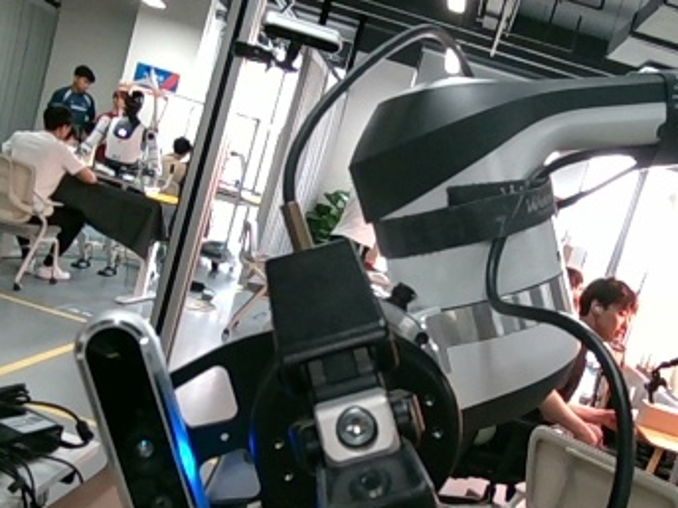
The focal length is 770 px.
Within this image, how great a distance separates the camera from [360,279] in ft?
0.667

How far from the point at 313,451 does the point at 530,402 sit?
0.240 metres

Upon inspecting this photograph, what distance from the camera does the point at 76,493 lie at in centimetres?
112.3

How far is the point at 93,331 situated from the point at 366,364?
87 millimetres

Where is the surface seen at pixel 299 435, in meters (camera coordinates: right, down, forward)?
(-0.009, 0.044, 0.183)

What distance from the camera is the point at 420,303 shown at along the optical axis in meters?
0.385

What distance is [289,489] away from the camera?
256 mm

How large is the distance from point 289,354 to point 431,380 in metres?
0.075

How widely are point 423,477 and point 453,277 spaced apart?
0.224 metres

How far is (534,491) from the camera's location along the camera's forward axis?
2.085 m

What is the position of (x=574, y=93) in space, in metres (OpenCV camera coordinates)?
(0.120, -0.081, 0.390)

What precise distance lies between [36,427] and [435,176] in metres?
1.013

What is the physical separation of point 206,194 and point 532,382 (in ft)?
2.950

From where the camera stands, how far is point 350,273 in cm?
20.6

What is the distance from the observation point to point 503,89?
0.387 meters

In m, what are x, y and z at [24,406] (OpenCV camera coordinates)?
(-0.505, 0.248, 1.256)

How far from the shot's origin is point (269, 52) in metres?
1.184

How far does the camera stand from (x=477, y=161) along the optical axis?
1.235ft
